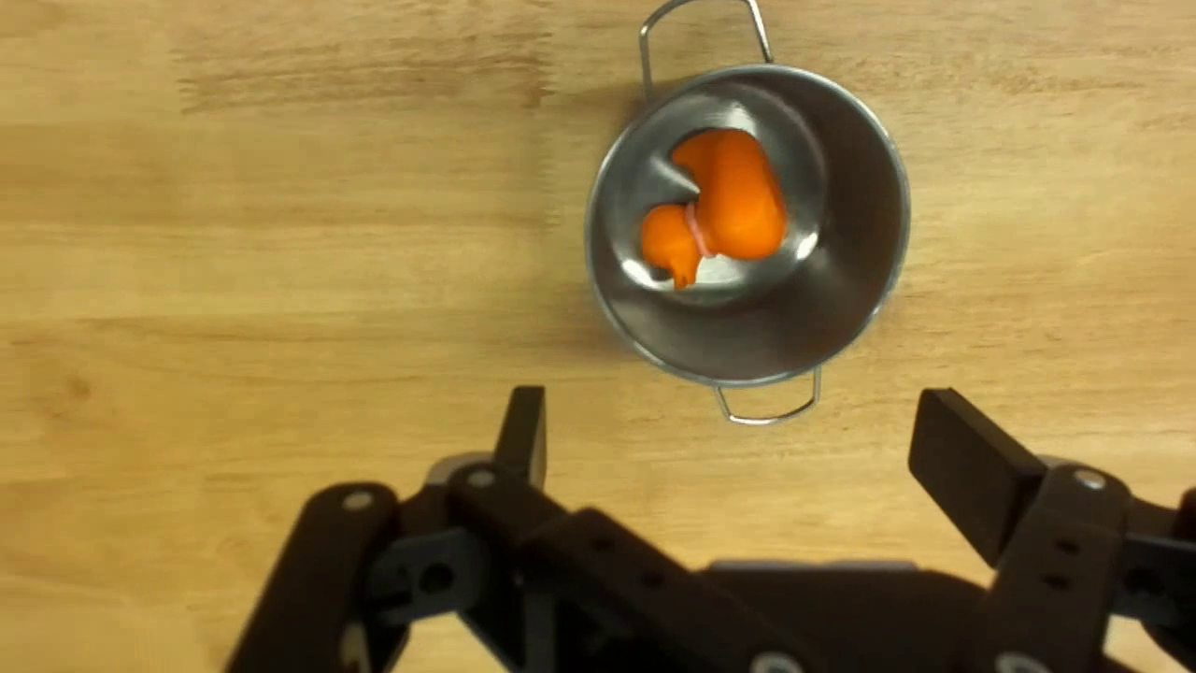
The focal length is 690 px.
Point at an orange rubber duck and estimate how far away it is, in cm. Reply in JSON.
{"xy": [743, 200], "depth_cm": 23.0}
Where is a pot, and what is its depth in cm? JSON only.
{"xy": [855, 215], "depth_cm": 23.3}
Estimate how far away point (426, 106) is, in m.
0.250
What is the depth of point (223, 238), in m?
0.270
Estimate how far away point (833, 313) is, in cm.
23.2
